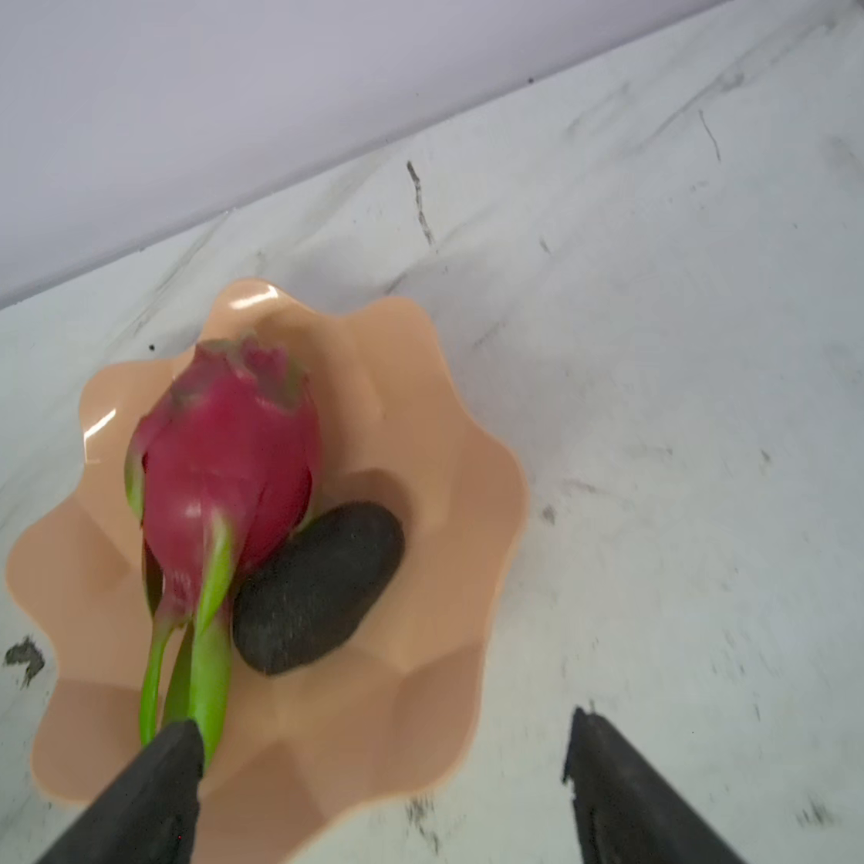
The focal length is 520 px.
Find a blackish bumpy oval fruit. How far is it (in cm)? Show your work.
Position in the image: (303, 599)
Endpoints: (242, 657), (397, 519)
Apparent span = √((397 − 242)² + (657 − 519)²) = 208 px
Actual span ≈ 9.3 cm
Depth = focal length × actual span / apparent span = 520 × 9.3 / 208 = 23.2 cm
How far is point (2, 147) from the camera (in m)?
0.360
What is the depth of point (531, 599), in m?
0.257
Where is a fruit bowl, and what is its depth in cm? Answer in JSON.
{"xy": [349, 730], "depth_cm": 23.6}
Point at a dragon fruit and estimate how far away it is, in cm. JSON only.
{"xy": [226, 441], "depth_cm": 23.2}
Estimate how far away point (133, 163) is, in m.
0.387
